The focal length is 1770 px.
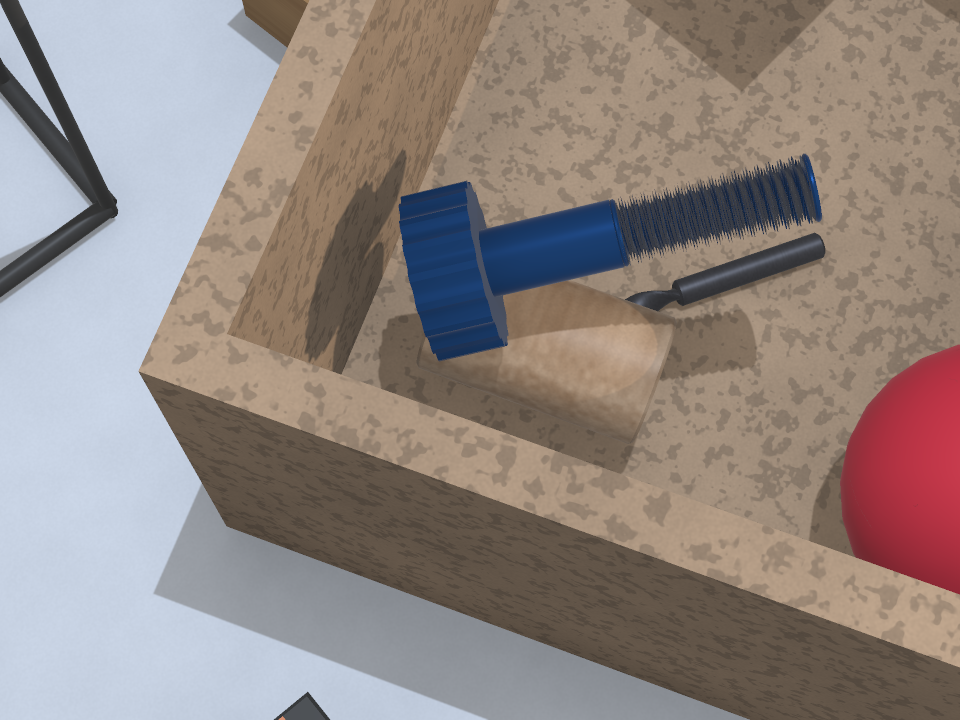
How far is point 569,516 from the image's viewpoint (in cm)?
32.1

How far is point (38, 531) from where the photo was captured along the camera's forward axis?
17.46 inches

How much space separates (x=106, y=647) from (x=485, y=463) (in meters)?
0.152

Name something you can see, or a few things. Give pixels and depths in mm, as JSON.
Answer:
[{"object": "bolt", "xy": [568, 244], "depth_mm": 388}]

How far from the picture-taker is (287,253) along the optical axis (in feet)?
1.171

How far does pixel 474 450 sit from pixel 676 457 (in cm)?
13.1

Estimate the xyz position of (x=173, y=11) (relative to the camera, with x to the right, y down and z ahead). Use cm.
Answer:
(-8.5, -9.7, 49.3)

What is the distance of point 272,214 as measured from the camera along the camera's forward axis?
1.119ft

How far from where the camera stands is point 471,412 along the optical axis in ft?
1.478

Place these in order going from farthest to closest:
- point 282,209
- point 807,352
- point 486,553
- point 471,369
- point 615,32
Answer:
point 615,32 → point 807,352 → point 471,369 → point 486,553 → point 282,209

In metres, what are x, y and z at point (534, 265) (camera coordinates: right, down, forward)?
(0.012, -0.021, 0.389)

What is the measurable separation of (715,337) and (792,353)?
2.0 centimetres

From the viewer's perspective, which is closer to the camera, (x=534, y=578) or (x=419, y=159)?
(x=534, y=578)

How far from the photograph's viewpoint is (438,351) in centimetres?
39.1

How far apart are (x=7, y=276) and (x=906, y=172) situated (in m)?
0.239

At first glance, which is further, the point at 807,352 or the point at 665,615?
the point at 807,352

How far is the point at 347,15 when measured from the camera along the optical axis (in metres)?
0.355

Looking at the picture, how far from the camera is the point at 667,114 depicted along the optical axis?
478mm
